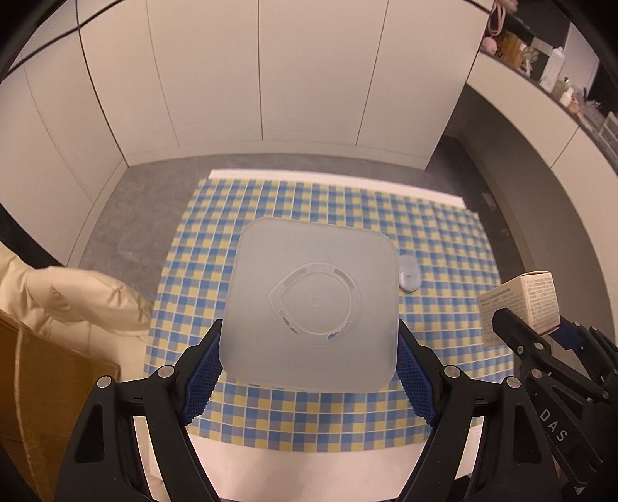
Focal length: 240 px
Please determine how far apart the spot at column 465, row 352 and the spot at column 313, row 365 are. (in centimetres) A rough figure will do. 32 cm
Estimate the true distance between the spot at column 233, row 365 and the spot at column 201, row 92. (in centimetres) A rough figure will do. 114 cm
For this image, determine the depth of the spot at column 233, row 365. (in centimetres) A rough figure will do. 9 cm
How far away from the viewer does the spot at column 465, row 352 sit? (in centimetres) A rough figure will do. 28 cm
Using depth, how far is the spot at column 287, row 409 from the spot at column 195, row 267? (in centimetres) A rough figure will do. 23 cm
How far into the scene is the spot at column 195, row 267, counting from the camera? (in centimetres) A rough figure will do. 32 cm
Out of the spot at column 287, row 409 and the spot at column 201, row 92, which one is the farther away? The spot at column 201, row 92
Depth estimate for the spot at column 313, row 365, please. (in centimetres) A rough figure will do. 10 cm
